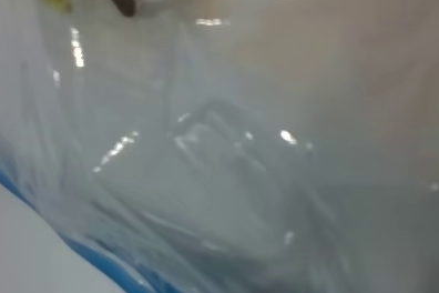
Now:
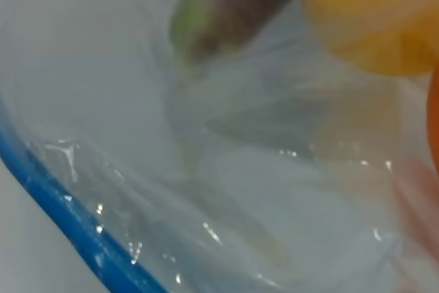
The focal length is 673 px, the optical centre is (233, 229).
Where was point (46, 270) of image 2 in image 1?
out of view
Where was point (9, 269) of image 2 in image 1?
out of view
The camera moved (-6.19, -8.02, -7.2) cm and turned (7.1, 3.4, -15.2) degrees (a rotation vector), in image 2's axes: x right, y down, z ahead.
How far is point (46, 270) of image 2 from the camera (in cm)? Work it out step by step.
In image 1: out of view, so can't triangulate
Depth ≈ 42.6 cm
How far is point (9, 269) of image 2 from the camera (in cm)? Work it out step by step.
In image 1: out of view, so can't triangulate
Depth ≈ 45.7 cm
